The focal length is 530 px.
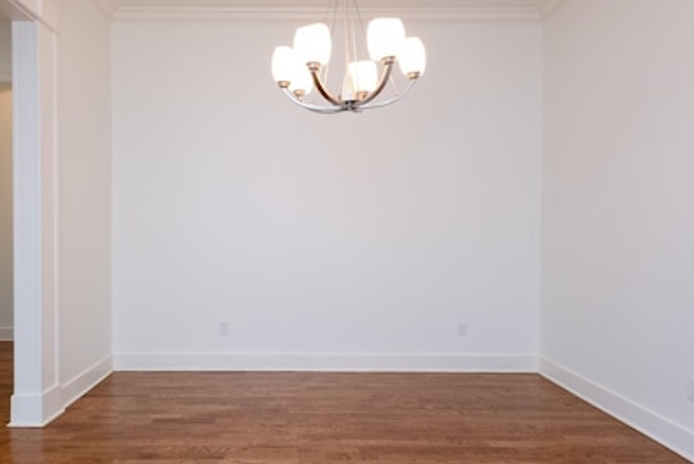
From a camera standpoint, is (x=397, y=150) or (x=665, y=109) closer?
(x=665, y=109)

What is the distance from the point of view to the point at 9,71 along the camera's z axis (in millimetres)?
4083

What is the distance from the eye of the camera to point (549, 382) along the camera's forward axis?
4.38 metres

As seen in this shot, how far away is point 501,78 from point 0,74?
4.18m

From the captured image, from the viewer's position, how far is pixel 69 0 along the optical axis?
11.2 ft

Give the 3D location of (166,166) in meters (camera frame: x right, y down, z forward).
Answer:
(-1.53, -0.56, 4.30)

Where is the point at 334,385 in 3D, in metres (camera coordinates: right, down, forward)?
(-0.11, 1.17, 4.03)

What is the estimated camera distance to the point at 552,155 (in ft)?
14.8

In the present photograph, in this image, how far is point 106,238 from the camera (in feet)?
13.4

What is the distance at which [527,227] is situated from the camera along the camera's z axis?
469 centimetres

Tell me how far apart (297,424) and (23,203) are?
213 cm

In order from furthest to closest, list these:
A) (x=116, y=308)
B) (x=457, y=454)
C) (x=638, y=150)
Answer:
(x=116, y=308) → (x=638, y=150) → (x=457, y=454)

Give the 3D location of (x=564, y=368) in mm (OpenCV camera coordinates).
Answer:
(1615, 1035, 4250)

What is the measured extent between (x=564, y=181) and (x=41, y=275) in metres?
3.77

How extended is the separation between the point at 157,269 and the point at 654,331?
349 cm

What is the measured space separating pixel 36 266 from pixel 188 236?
1468 millimetres

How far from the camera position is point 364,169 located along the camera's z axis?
4.53 meters

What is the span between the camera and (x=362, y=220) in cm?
452

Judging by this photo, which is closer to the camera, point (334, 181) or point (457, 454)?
point (457, 454)

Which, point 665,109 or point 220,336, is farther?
point 220,336

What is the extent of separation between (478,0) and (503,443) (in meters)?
3.30

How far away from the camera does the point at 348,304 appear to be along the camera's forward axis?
4504 mm

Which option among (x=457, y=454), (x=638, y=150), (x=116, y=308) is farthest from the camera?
(x=116, y=308)
